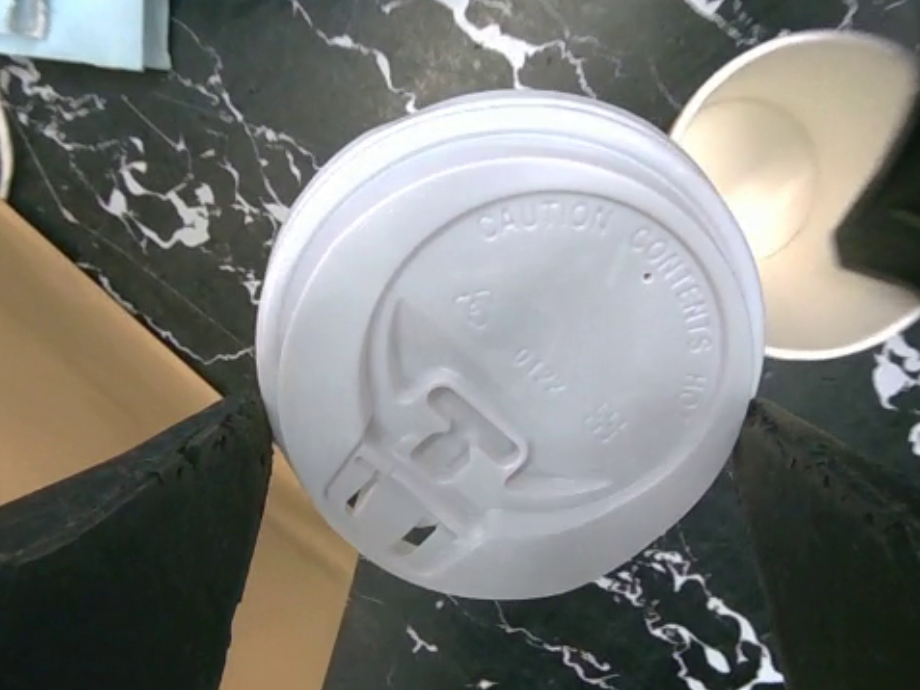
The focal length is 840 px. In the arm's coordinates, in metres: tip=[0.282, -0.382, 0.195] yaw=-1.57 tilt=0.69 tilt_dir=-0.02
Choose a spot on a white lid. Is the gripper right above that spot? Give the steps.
White lid: pixel (508, 322)
Spot straight below the gripper: (500, 409)
Error right in the picture ≈ 0.001 m
Error up in the picture ≈ 0.020 m
Picture right, in the arm's axes = (cos(yaw), sin(yaw)) = (cos(-1.57), sin(-1.57)) = (0.001, -1.000)
Picture up, in the arm's axes = (-sin(yaw), cos(yaw)) = (1.000, 0.001)
Move = error right × picture right + error up × picture up = 0.001 × (0.001, -1.000) + 0.020 × (1.000, 0.001) = (0.020, -0.001) m
Target = tip + move = (0.282, -0.382) + (0.020, -0.001) = (0.302, -0.383) m
Distance to move = √(0.020² + (-0.001)²) = 0.02002 m
Lined up (within 0.02 m)? 0.02002 ≥ 0.02, so no
